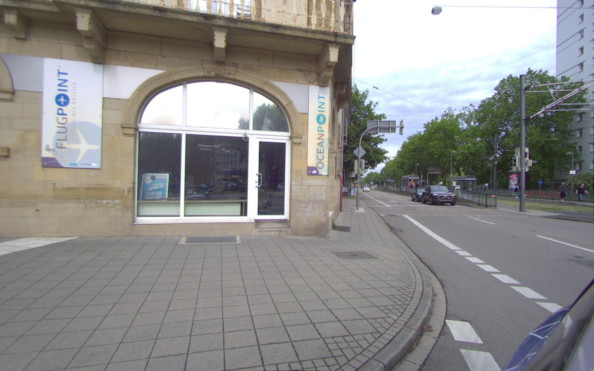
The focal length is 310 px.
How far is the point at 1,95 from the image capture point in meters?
6.24

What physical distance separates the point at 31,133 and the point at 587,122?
71.6 m

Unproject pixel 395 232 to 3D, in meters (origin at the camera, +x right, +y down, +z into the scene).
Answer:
(3.62, 1.71, 10.83)

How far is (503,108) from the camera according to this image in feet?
179

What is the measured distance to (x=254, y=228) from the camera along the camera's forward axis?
7.48 meters

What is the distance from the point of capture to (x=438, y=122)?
69520 mm

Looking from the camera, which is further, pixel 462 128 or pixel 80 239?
pixel 462 128

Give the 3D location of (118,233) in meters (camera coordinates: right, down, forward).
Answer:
(-3.87, 1.10, 6.79)

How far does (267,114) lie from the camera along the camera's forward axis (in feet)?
25.5

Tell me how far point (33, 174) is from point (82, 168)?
35.7 inches

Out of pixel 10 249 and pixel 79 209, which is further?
pixel 79 209

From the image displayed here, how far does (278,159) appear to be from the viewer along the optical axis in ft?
25.9

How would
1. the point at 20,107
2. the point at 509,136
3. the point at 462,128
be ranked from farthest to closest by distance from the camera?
the point at 462,128 > the point at 509,136 > the point at 20,107

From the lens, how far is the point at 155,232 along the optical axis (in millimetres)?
6970

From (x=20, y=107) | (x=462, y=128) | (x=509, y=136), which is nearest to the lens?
(x=20, y=107)

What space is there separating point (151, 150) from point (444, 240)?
10919 mm

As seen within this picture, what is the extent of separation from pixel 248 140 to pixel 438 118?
76962mm

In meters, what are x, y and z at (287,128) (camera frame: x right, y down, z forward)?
(-0.14, -1.33, 7.96)

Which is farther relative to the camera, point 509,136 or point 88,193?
point 509,136

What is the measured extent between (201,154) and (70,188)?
6.09m

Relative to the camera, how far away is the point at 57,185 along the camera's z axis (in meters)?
6.52

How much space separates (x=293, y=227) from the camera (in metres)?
7.73

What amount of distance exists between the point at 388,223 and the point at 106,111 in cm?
1074
